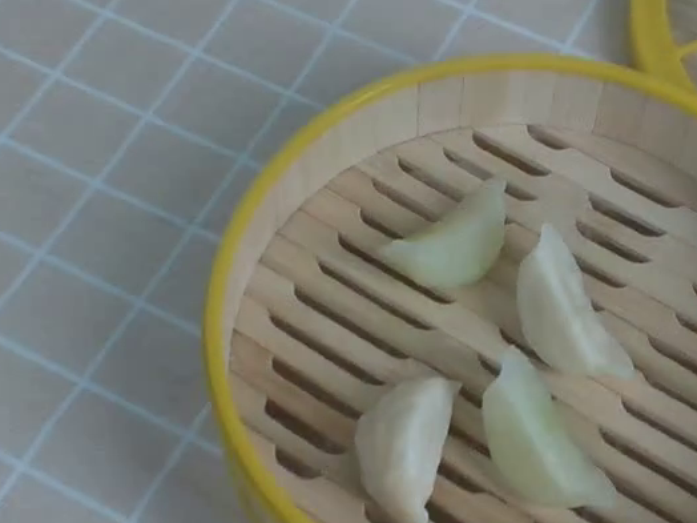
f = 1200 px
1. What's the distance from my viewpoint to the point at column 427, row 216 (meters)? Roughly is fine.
About 0.47 m from the camera.
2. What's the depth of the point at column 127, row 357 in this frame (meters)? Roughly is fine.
I'd say 0.47 m.
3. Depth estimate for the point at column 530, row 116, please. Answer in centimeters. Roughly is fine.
47 cm or so.
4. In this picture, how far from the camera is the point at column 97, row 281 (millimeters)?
I'd estimate 488 mm.
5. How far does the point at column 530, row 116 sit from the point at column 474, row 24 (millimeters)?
About 77 mm apart.
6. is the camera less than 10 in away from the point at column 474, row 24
no
